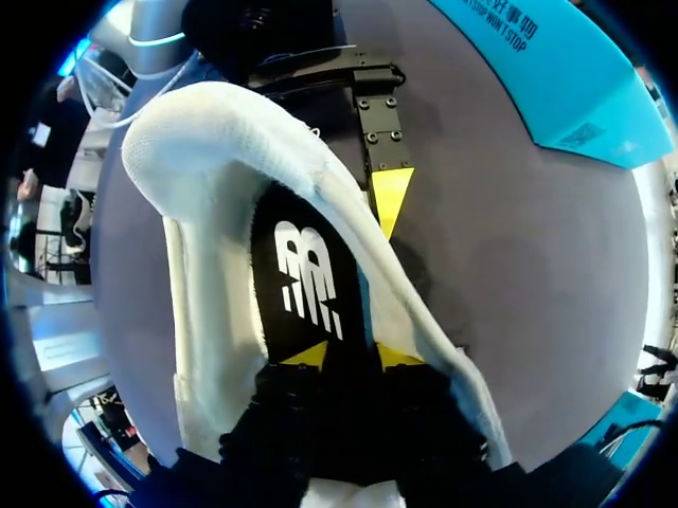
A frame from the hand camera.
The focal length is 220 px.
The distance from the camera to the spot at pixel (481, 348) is 132 mm.
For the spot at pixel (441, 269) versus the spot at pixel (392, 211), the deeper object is the spot at pixel (441, 269).
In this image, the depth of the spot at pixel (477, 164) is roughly 135 mm.
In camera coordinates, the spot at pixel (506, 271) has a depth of 132 mm.
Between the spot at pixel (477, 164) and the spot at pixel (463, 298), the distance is 98 mm.
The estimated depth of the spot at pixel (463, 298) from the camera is 134 mm.
